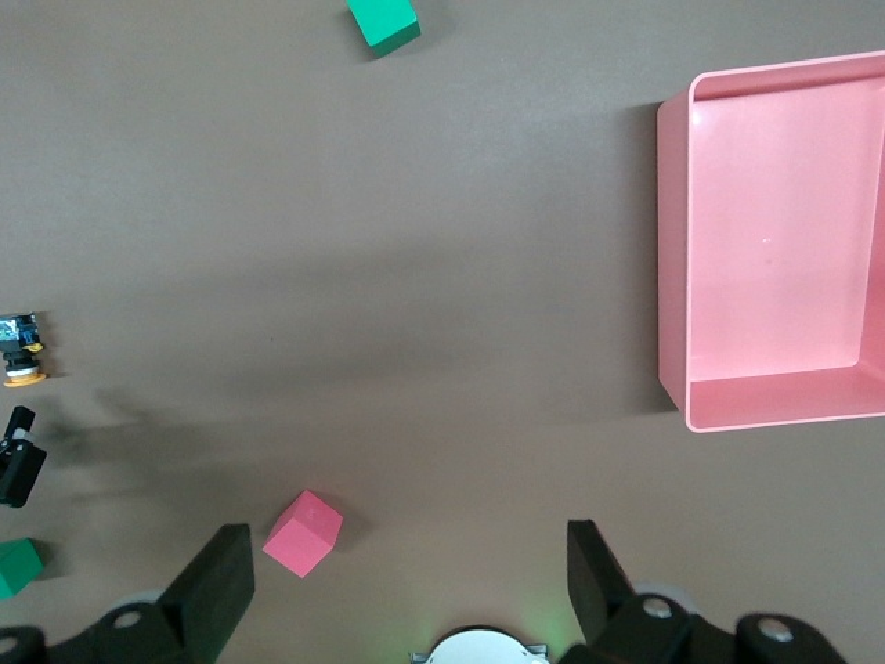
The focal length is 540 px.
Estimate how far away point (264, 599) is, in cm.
71.2
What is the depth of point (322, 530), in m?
0.62
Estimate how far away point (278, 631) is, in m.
0.73
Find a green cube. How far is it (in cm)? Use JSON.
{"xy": [389, 24], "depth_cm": 47.4}
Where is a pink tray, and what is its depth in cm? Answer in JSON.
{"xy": [772, 210], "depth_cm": 55.4}
